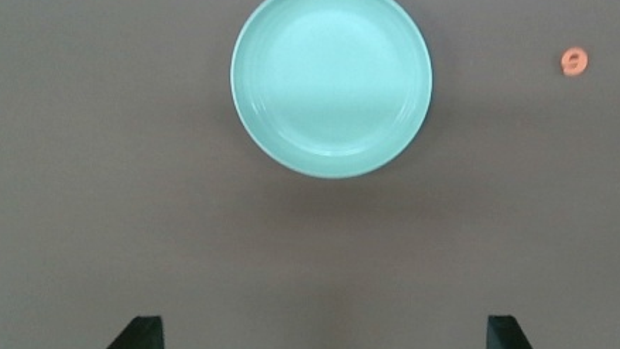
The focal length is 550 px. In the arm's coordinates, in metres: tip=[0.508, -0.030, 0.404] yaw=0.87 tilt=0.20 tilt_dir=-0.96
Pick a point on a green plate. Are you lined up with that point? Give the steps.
Green plate: pixel (331, 58)
Where the gripper would land: (370, 72)
Offset right in the image ~ -0.039 m
Offset up in the image ~ 0.014 m
Image right, in the arm's axes = (cos(yaw), sin(yaw)) = (cos(0.87), sin(0.87)) = (0.645, 0.764)
Image up, in the arm's axes = (-sin(yaw), cos(yaw)) = (-0.764, 0.645)
Move = offset right * image right + offset up * image up = -0.039 * (0.645, 0.764) + 0.014 * (-0.764, 0.645) = (-0.036, -0.021) m
Target = tip + move = (0.508, -0.030) + (-0.036, -0.021) = (0.472, -0.051) m
Distance to move = sqrt((-0.036)**2 + (-0.021)**2) = 0.042 m
Lined up (within 0.02 m)? 0.042 >= 0.02, so no
